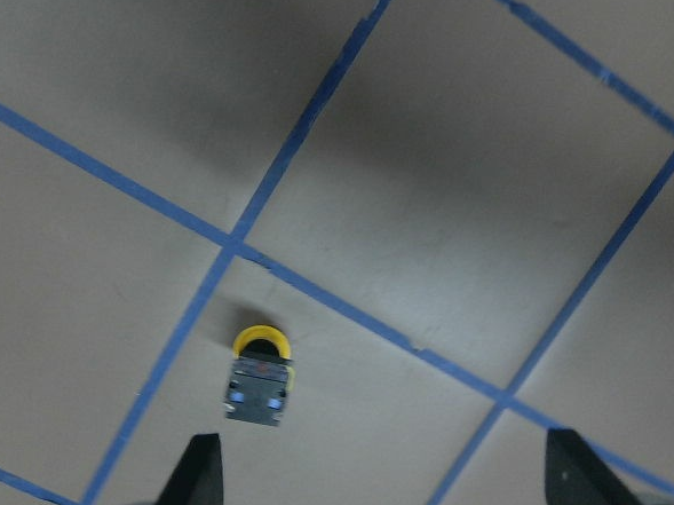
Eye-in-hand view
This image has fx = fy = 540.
For this image, determine the depth of the surface at x=538, y=211. I need it in mm. Return JSON.
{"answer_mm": 387}
Give me the range from the camera to the surface at x=604, y=496. I need it in mm. Return JSON.
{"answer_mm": 110}
i need the depth for the yellow button at x=259, y=378
I need it in mm. Return JSON.
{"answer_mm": 354}
Need depth of the surface at x=185, y=371 from the camera. I need it in mm. Return JSON.
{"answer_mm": 401}
Estimate how far the yellow button at x=259, y=378 lies from the surface at x=185, y=371 in the physical scene. I need it in mm. Return JSON.
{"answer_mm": 78}
Let me know the depth of the surface at x=209, y=356. I need it in mm. Return JSON.
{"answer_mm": 399}
How far is the surface at x=490, y=257 from me, looking through this camera? I need it in mm. Return JSON.
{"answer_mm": 394}
